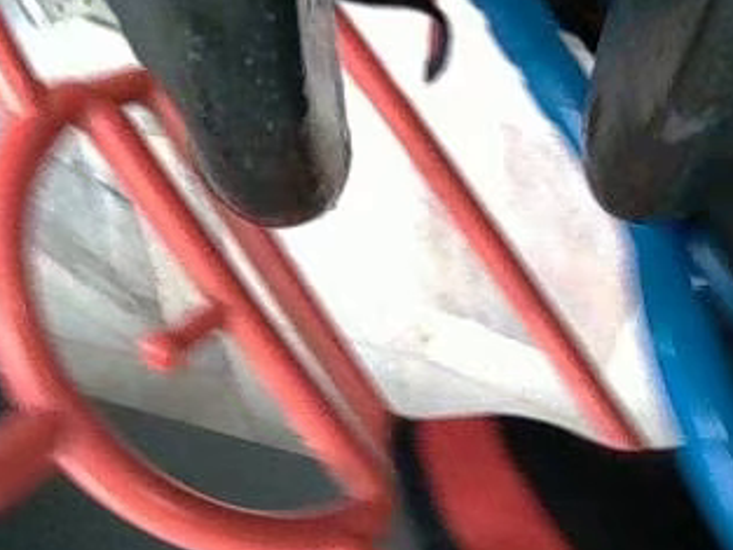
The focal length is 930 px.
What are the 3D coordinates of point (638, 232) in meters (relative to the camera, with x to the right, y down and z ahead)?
(0.027, -0.004, 0.090)

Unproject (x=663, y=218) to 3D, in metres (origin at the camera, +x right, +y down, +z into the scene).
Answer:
(0.028, -0.005, 0.086)

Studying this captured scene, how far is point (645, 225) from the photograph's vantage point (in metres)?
0.089

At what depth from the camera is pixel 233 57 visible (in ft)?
0.204

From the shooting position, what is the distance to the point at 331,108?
3.00 inches

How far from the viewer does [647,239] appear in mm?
89

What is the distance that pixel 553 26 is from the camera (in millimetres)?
106

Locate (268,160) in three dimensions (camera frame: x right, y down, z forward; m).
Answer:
(-0.008, -0.009, 0.075)

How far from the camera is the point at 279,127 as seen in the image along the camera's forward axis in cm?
7.1

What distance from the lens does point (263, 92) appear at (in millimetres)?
66

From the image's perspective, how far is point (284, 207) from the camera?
8.6 centimetres

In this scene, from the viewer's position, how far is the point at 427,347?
107.6 cm
